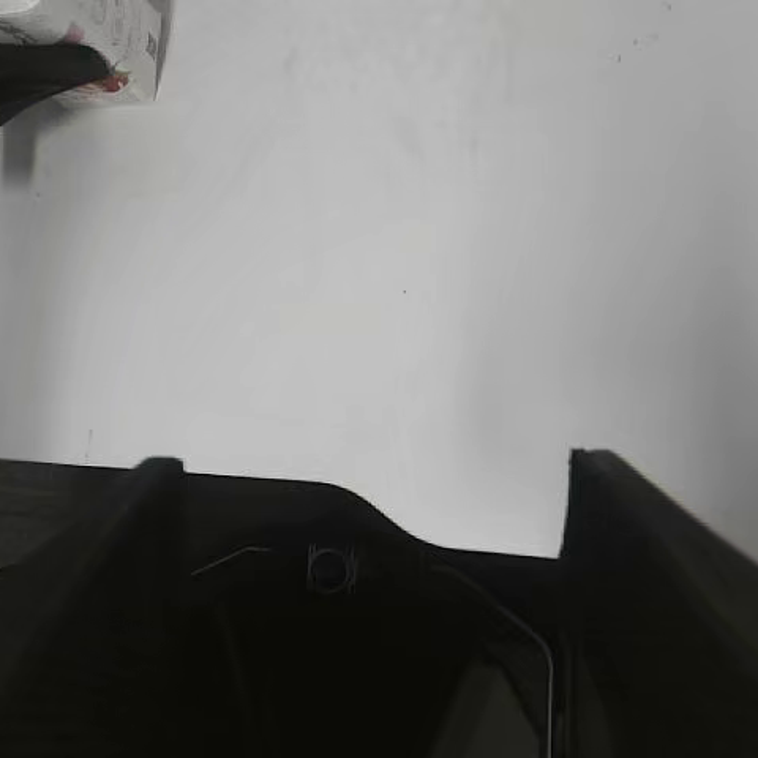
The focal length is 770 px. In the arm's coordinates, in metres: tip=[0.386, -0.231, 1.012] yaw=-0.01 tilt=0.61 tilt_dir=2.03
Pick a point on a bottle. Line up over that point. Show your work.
Bottle: at (112, 30)
Spot straight below the gripper: (526, 463)
Gap right in the picture ≈ -0.175 m
Gap up in the picture ≈ 0.198 m
Picture right, in the arm's axes = (cos(yaw), sin(yaw)) = (cos(-0.01), sin(-0.01)) = (1.000, -0.010)
Picture up, in the arm's axes = (-sin(yaw), cos(yaw)) = (0.010, 1.000)
Move = gap right · picture right + gap up · picture up = -0.175 · (1.000, -0.010) + 0.198 · (0.010, 1.000) = (-0.173, 0.200) m
Target = tip + move = (0.386, -0.231) + (-0.173, 0.200) = (0.213, -0.031) m
Distance to move = √((-0.173)² + 0.200²) = 0.264 m
Lined up before the move (within 0.02 m)? 0.264 ≥ 0.02, so no
